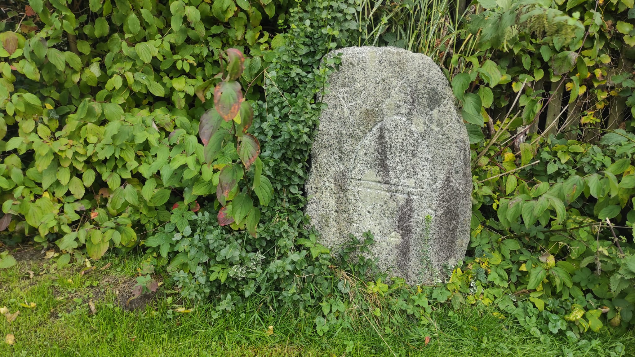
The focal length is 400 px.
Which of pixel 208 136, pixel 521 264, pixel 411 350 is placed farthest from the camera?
pixel 521 264

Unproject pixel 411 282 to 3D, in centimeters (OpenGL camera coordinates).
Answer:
(61, -68, -257)

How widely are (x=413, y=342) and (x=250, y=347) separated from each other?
91 centimetres

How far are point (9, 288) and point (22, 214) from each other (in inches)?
25.0

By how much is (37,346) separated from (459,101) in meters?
2.76

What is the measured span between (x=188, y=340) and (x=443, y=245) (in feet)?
5.33

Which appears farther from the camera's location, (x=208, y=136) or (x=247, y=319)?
(x=247, y=319)

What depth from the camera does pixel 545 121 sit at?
9.99ft

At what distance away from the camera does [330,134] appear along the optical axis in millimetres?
2506

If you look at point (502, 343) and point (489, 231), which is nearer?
point (502, 343)

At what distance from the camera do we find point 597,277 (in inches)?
96.3

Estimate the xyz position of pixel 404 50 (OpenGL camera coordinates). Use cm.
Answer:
(52, 77, -239)

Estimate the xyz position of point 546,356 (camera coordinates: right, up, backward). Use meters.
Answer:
(1.29, -1.00, -2.24)

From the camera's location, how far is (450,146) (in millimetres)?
2424

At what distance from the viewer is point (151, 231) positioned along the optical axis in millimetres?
2725

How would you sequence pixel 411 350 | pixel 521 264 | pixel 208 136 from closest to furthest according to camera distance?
pixel 208 136
pixel 411 350
pixel 521 264

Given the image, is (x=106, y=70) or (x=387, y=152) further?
(x=106, y=70)

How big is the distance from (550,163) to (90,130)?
316 centimetres

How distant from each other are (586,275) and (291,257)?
185 cm

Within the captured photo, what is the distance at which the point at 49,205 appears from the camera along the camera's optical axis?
8.84ft

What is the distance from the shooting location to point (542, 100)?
9.82 ft

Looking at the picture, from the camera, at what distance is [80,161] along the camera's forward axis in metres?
2.68

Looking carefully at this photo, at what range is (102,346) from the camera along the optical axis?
213 cm
